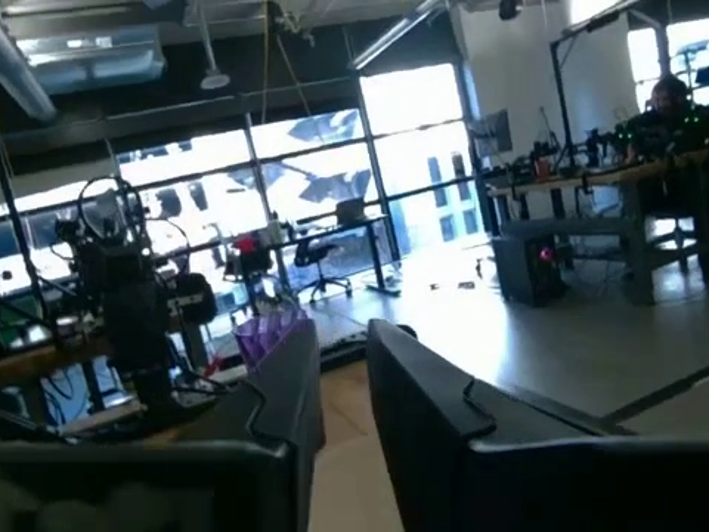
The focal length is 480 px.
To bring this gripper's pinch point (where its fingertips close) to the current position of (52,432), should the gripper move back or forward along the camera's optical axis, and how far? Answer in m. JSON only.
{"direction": "forward", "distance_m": 0.528}

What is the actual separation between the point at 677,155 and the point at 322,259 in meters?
2.96

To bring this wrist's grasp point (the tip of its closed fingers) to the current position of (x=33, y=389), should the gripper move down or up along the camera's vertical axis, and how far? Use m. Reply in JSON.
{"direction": "down", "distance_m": 0.392}

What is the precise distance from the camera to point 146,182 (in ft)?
14.04

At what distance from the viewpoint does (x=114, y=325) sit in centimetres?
55.5

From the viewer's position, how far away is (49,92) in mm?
3785

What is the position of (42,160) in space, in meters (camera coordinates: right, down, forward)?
(-2.724, -0.923, 3.910)

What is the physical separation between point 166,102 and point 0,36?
1598mm

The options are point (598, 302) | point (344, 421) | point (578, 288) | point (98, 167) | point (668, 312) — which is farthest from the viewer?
point (98, 167)

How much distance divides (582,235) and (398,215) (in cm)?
207.0

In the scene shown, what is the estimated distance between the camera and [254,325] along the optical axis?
1.897 ft

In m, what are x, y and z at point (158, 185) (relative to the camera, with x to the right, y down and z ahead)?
(-1.823, -0.750, 4.305)

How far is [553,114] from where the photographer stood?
4307 millimetres

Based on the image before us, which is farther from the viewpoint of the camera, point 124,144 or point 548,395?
point 124,144

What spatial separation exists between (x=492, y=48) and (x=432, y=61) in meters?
0.65

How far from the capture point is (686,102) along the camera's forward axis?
10.993 feet

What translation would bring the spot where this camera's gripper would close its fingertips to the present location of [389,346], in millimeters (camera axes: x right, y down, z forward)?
(7, -3, -18)

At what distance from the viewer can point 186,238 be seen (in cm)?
443.8

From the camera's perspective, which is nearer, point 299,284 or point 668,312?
point 668,312

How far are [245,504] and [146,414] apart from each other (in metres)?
0.76

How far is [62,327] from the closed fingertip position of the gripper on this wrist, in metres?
1.90

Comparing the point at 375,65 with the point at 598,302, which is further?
the point at 375,65

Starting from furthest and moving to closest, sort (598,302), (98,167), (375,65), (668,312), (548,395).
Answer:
(375,65) → (98,167) → (598,302) → (668,312) → (548,395)

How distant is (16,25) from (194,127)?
5.193ft

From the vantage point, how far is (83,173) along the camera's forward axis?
4.04m

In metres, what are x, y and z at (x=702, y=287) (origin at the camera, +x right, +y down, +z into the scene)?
(2.114, 0.131, 3.133)

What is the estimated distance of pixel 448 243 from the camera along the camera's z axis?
5.29 metres
